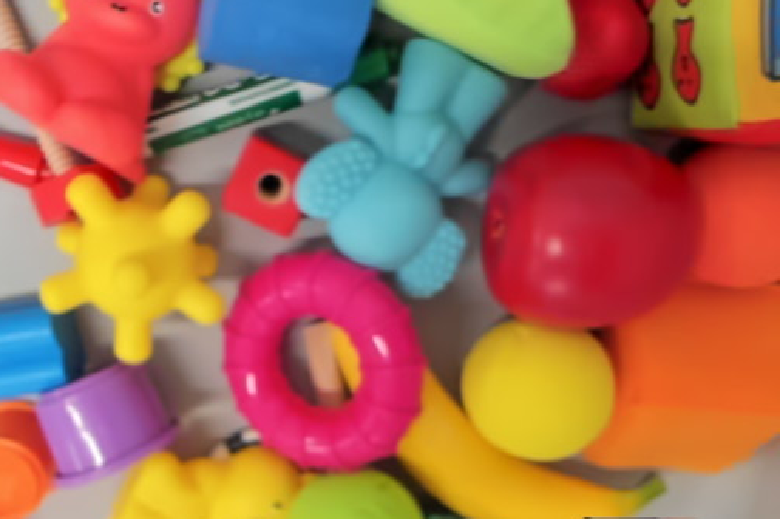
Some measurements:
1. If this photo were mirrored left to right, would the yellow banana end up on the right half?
no
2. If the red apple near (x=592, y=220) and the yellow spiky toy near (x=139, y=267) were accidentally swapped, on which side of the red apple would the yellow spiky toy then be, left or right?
right
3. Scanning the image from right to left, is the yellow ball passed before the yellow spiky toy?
yes
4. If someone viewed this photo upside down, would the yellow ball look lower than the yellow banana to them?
yes
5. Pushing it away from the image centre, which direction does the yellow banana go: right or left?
right
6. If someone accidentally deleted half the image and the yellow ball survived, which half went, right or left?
left
